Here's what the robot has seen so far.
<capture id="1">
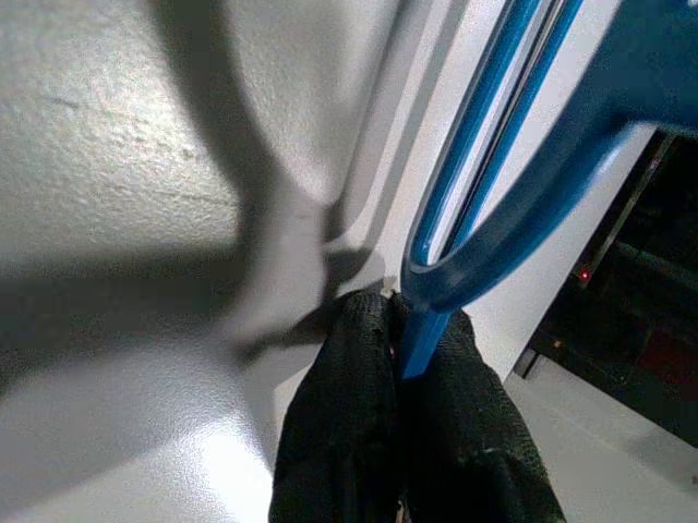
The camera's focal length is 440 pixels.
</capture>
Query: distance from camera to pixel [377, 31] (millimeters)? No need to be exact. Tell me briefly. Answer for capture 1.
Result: Pixel [377, 31] sits 79 millimeters from the camera.
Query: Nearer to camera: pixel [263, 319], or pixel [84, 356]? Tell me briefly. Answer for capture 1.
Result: For pixel [263, 319] versus pixel [84, 356], closer to the camera is pixel [84, 356].
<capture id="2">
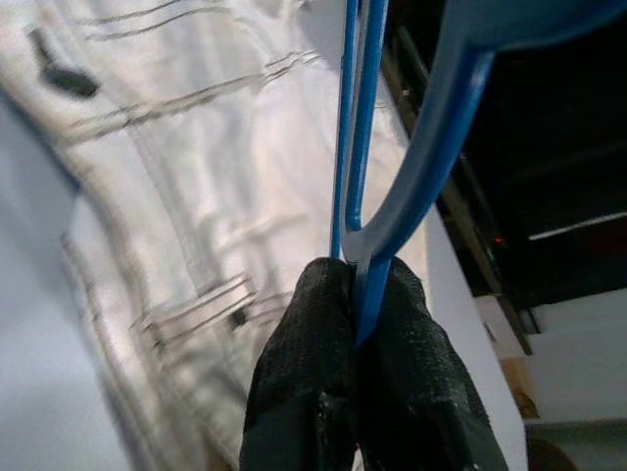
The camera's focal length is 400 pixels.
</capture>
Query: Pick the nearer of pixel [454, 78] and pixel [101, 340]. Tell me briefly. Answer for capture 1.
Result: Comparing how far pixel [454, 78] and pixel [101, 340] are from the camera, the nearer is pixel [101, 340].
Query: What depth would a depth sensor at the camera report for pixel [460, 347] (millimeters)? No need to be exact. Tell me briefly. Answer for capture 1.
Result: The depth of pixel [460, 347] is 75 millimeters.
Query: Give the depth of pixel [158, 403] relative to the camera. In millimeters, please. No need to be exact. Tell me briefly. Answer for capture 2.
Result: Looking through the camera, pixel [158, 403] is about 155 millimeters away.
